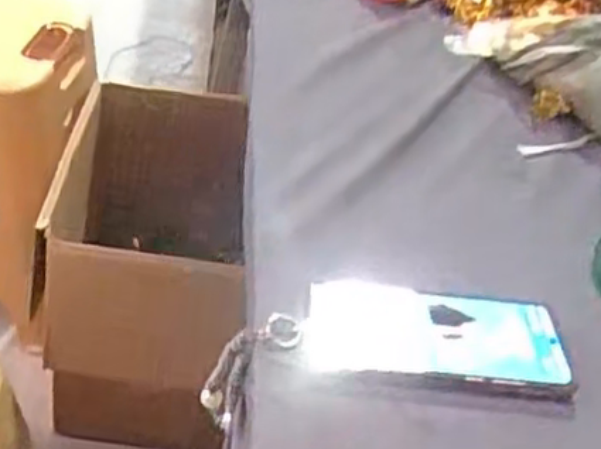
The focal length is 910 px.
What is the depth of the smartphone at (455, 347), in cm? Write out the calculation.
Opposite edges: (305, 322), (568, 356)
Real size across the view ≈ 17.3 cm
Apparent size = √((568 - 305)² + (356 - 322)²) = 265 px
Depth = focal length × real size / apparent size = 910 × 17.3 / 265 = 59.4 cm
